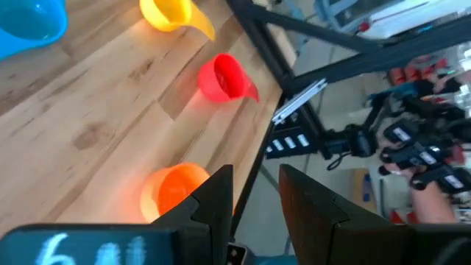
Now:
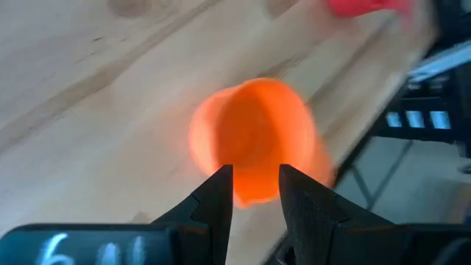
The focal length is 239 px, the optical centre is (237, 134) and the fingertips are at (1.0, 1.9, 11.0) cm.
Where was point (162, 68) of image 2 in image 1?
[112, 172]
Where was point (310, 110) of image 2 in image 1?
[209, 173]
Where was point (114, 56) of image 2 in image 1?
[81, 175]
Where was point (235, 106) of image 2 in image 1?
[164, 181]
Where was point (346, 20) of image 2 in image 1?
[221, 103]
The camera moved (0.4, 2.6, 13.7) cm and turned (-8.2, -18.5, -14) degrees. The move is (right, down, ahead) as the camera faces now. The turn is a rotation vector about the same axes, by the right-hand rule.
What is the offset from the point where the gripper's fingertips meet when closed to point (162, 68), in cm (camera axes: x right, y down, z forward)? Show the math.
Same point in image 1: (112, 172)
Lens distortion: small
Corrected for the turn = (112, 172) rotated by (8.2, 18.5, 14) degrees = (198, 116)
Shift in y = 116 - 68 = 48 px
Pixels from centre = 116 - 134 = -18 px
Depth = (focal length * move down - pixels from centre * move ahead) / shift = (239 * 2.6 - (-18) * 13.7) / 48 = (621.4 - (-246.6)) / 48 = 868 / 48 = 18.1 cm
Right of the camera = (x - centre x) * depth / focal length = (162 - 237) * 18.1 / 239 = -5.7 cm
Down from the camera = (y - centre y) * depth / focal length = (68 - 134) * 18.1 / 239 = -5.0 cm
From the fingertips = (right, down, depth) - fingertips = (-5.7, -5.0, 18.1) - (1.0, 1.9, 11.0) = (-6.7, -6.9, 7.1) cm
Between the fingers? no
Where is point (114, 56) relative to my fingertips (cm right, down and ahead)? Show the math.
Same point in image 1: (81, 175)
Lens distortion: small
Corrected for the turn = (81, 175) rotated by (8.2, 18.5, 14) degrees = (174, 112)
Shift in x = 174 - 114 = 60 px
Pixels from centre = 174 - 237 = -63 px
Depth = (focal length * move right - pixels from centre * move ahead) / shift = (239 * 0.4 - (-63) * 13.7) / 60 = (95.6 - (-863.1)) / 60 = 958.7 / 60 = 16.0 cm
Right of the camera = (x - centre x) * depth / focal length = (114 - 237) * 16.0 / 239 = -8.2 cm
Down from the camera = (y - centre y) * depth / focal length = (56 - 134) * 16.0 / 239 = -5.2 cm
From the fingertips = (right, down, depth) - fingertips = (-8.2, -5.2, 16.0) - (1.0, 1.9, 11.0) = (-9.2, -7.1, 5.0) cm
Between the fingers? no
